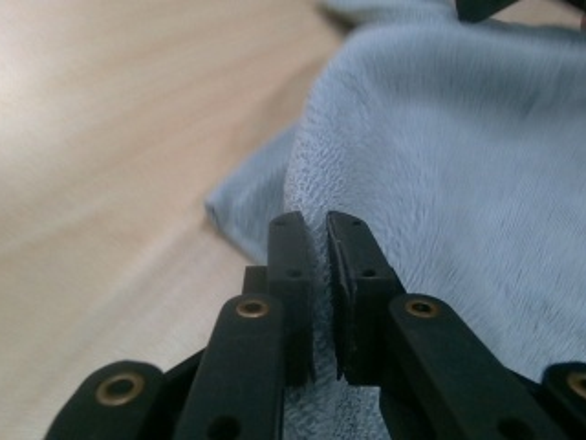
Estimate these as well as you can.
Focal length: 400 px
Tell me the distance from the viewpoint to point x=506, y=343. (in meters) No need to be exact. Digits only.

0.15

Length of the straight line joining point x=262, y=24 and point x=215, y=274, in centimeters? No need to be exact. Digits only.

17

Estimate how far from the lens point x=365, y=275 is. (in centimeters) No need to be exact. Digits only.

8

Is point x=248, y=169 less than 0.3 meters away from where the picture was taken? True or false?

true

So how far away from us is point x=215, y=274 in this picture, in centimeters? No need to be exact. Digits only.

14

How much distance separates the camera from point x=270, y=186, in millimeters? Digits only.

165

